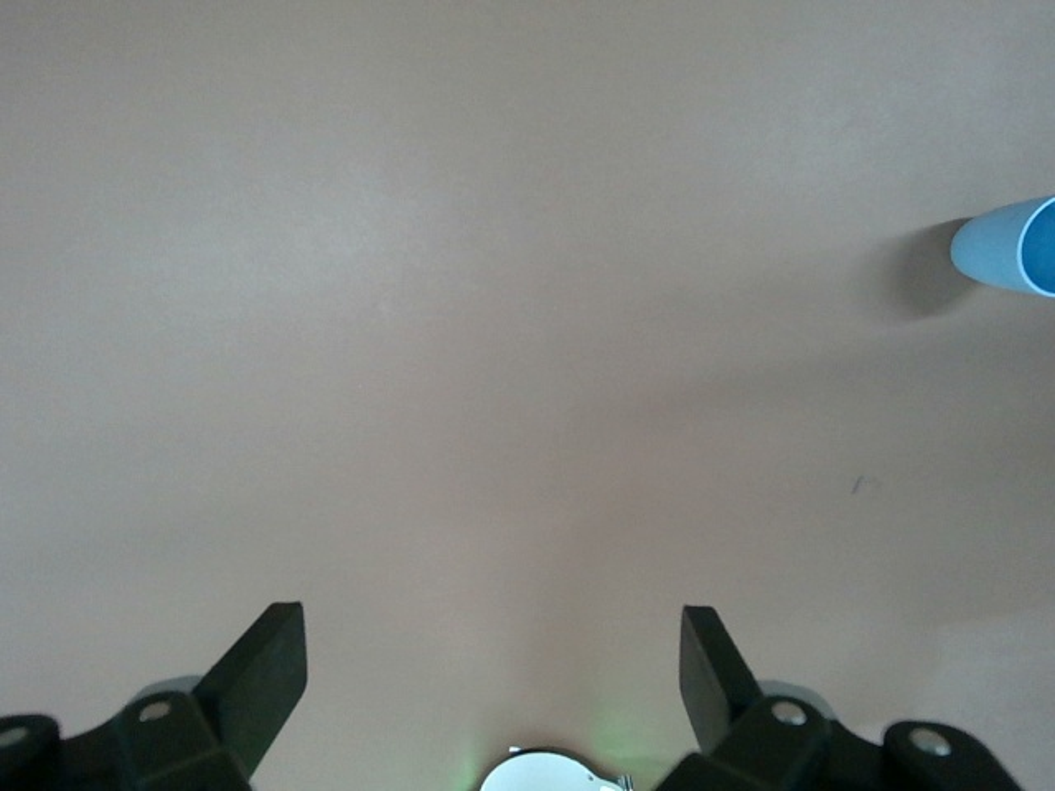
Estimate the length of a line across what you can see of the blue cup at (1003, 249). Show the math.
Actual size: about 6.3 cm
Edges: (1003, 208), (1003, 287)
Apparent size = 287 - 208 = 79 px
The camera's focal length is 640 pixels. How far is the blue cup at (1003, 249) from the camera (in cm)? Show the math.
Depth = focal length * actual size / apparent size = 640 * 6.3 / 79 = 51.0 cm
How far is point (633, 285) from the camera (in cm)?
59.2
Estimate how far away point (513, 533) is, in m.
0.65
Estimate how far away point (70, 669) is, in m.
0.70
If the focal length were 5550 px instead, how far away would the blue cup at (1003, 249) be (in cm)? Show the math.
Depth = focal length * actual size / apparent size = 5550 * 6.3 / 79 = 442.6 cm
